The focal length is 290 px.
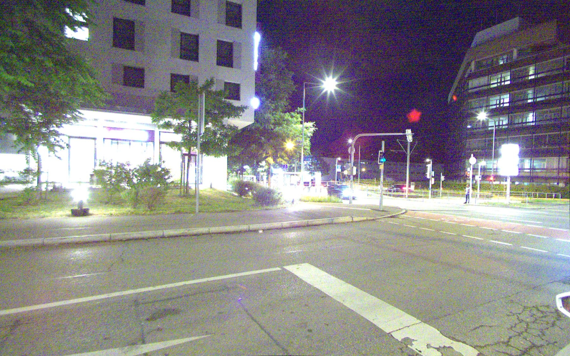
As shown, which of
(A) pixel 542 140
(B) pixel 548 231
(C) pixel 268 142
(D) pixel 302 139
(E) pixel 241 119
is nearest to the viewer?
(B) pixel 548 231

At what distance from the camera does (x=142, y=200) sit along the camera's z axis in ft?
30.1

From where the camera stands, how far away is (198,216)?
8.63 m

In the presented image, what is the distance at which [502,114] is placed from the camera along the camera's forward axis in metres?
54.0

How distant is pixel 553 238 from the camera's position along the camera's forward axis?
8.04 m

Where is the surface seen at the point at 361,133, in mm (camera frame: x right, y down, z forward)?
(5700, -3492, 22558)

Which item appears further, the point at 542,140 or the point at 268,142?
the point at 542,140

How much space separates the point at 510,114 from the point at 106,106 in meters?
62.5

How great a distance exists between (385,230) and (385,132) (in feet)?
55.7

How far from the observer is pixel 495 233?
8.51m

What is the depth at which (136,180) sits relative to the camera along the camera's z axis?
428 inches

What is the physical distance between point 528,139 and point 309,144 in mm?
41379

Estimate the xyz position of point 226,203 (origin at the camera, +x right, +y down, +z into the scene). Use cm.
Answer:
(-244, 92, 1175)

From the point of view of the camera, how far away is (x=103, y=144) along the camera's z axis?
61.3 feet

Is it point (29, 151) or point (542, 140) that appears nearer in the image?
point (29, 151)

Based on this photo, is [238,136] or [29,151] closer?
[29,151]

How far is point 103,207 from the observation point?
30.0ft

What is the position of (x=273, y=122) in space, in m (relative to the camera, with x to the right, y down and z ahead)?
(-1.67, -6.85, 36.46)

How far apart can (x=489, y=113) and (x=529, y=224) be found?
55379 millimetres

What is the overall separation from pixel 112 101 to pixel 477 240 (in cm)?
2020

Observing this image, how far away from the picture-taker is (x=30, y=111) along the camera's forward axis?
877cm

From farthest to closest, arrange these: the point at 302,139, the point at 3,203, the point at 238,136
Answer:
the point at 238,136 → the point at 302,139 → the point at 3,203

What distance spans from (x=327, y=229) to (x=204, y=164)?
14741 mm
